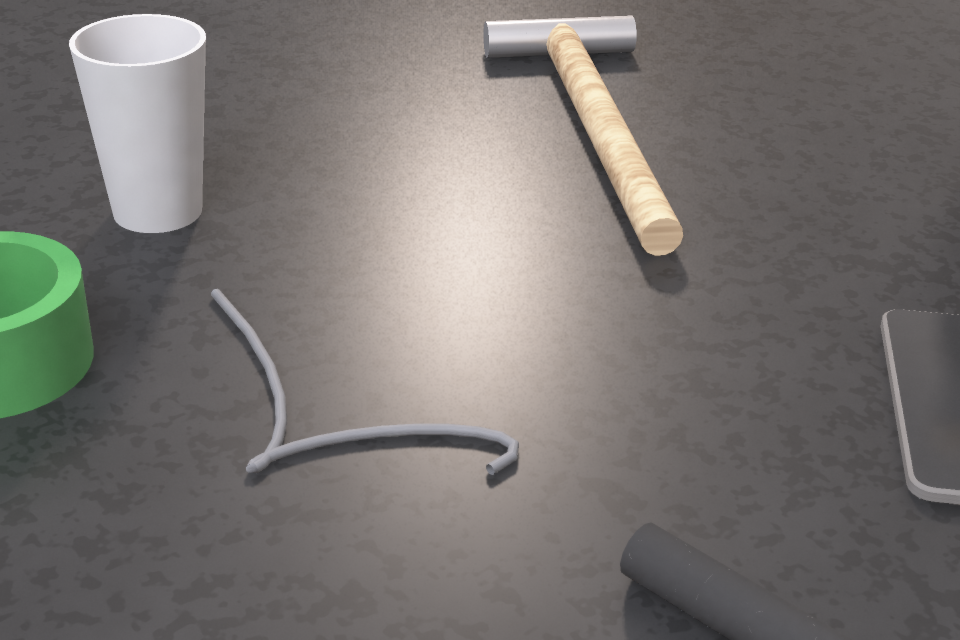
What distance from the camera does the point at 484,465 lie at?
2.196 ft

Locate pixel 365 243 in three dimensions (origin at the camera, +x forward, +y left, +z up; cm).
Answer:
(83.6, 6.6, 4.4)

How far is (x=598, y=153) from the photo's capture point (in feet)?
3.001

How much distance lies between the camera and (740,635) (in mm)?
563

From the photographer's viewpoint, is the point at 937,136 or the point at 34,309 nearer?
the point at 34,309

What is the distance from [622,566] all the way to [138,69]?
0.382 metres

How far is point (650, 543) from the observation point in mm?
591

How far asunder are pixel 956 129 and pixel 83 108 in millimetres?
593

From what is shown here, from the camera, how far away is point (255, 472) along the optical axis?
660 mm

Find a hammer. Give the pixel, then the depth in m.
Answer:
(596, 109), 0.938 m

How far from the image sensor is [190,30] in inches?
32.42

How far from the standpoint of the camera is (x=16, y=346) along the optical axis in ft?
2.216

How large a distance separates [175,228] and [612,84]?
0.350 metres

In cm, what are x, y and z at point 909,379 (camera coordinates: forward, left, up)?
(72.0, -21.4, -3.0)

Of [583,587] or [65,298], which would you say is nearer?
[583,587]

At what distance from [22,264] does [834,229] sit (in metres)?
0.464

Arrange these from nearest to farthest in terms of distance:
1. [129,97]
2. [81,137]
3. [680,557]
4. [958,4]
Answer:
[680,557]
[129,97]
[81,137]
[958,4]

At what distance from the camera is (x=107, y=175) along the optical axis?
827 millimetres
